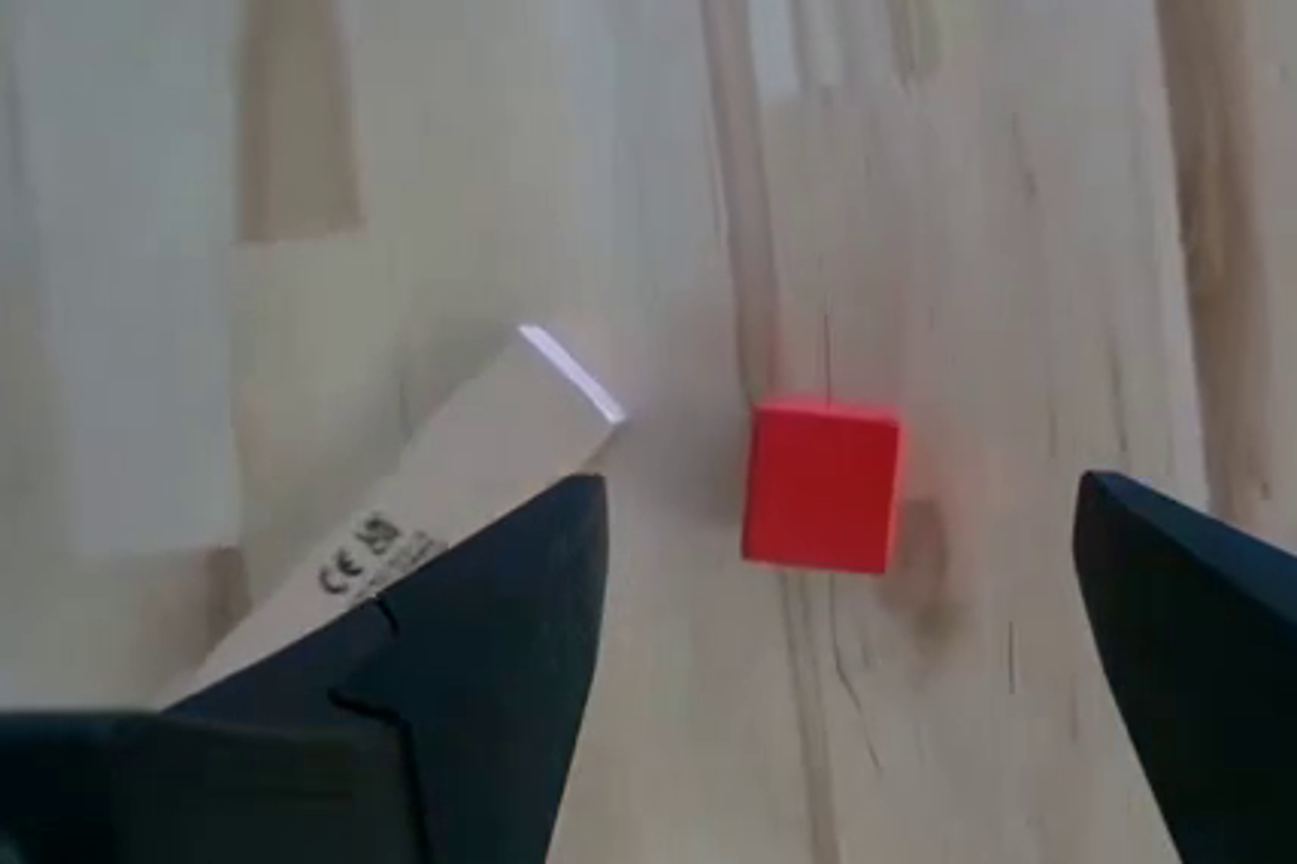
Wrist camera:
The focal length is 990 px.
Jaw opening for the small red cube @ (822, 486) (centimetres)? Somewhere near 3.1 cm.
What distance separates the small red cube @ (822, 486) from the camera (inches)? Roughly 7.6 in from the viewpoint.
